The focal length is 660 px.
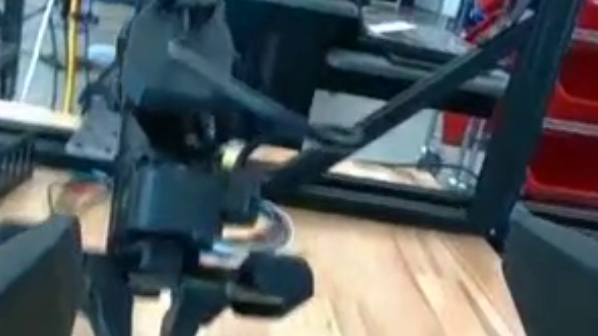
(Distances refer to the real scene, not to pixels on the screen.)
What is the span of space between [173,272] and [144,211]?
0.150 feet

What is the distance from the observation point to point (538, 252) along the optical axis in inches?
4.00

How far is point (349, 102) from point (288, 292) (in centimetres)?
73.8

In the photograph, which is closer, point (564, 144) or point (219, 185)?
point (219, 185)

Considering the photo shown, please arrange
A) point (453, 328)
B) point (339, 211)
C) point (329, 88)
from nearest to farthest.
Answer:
point (453, 328)
point (339, 211)
point (329, 88)

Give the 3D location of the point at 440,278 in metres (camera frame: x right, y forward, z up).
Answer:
(0.126, 0.616, -0.099)

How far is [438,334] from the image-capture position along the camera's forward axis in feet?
1.723

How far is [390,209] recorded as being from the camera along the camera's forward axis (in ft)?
2.319

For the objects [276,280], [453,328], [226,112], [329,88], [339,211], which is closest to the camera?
[226,112]

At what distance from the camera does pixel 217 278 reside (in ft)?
1.318

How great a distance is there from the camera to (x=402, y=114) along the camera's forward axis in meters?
0.668

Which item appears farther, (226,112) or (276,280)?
(276,280)

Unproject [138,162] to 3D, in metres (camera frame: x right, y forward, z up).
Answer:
(-0.091, 0.364, 0.003)

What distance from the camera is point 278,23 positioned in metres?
1.044

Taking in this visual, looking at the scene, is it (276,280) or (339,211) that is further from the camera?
(339,211)

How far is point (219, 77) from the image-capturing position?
35.1 cm

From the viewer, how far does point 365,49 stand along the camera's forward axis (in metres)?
1.111

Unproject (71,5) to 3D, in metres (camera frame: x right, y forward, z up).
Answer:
(-0.370, 1.025, 0.265)

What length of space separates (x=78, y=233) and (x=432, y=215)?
2.090 ft

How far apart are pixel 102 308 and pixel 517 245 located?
306 millimetres

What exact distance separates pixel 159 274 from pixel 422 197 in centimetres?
43.3

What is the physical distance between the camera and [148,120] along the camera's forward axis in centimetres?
35.6

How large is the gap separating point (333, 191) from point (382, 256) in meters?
0.103
